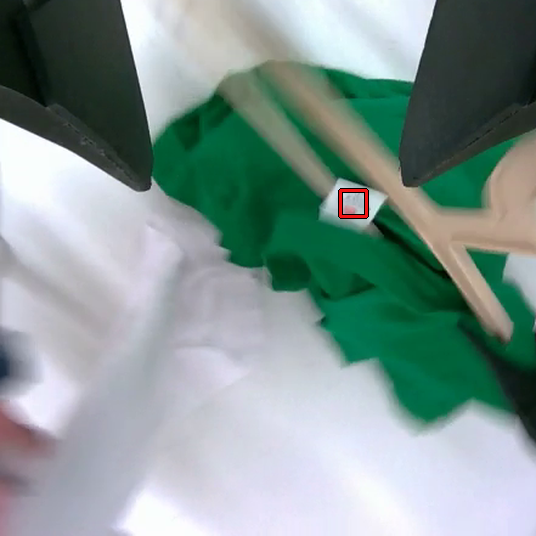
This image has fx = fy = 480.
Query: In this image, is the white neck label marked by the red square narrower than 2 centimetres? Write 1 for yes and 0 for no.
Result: 0
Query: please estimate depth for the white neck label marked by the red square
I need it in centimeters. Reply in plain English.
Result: That's 29 centimetres.
